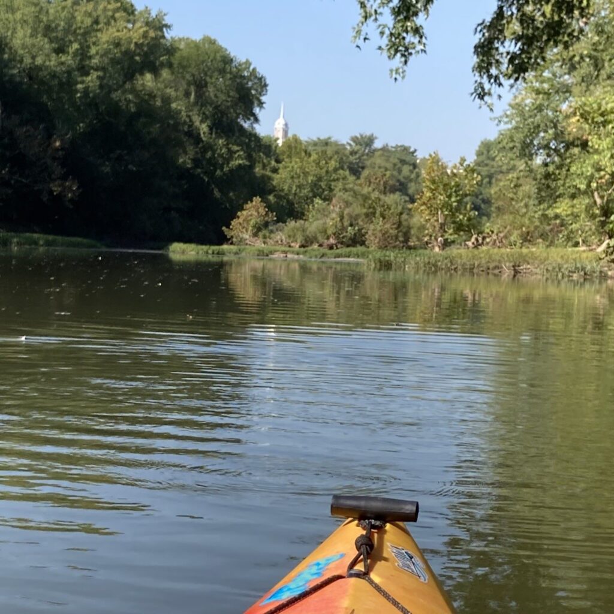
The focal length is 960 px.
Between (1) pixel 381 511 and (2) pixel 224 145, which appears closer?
(1) pixel 381 511

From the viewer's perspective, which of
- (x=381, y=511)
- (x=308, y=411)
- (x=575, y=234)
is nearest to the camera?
(x=381, y=511)

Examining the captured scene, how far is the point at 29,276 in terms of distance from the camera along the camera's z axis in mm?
25531

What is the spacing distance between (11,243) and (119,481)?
143ft

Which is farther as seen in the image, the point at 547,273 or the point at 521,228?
the point at 521,228

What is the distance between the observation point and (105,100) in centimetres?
5828

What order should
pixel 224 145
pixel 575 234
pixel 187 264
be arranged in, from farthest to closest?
pixel 224 145 > pixel 575 234 > pixel 187 264

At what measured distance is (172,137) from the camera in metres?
64.3

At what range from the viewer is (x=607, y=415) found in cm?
965

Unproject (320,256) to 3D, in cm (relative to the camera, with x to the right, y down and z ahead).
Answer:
(78, -288, 5516)

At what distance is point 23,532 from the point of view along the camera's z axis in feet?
18.0

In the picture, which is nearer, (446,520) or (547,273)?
(446,520)

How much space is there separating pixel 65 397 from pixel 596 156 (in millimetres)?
20261

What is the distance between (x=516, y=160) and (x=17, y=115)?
26778 millimetres

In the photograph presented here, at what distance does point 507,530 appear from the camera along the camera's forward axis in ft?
19.6

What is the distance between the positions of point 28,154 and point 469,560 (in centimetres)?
5042

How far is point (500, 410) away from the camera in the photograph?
389 inches

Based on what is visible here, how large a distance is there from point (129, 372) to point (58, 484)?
15.3 feet

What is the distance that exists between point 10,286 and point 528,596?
18788 millimetres

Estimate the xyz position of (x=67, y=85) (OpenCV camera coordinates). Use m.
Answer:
(-13.93, -12.88, 55.81)

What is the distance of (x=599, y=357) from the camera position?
14242 mm

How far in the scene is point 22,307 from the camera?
57.1ft

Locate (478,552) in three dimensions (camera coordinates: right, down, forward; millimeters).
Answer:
(996, 1424, 5566)
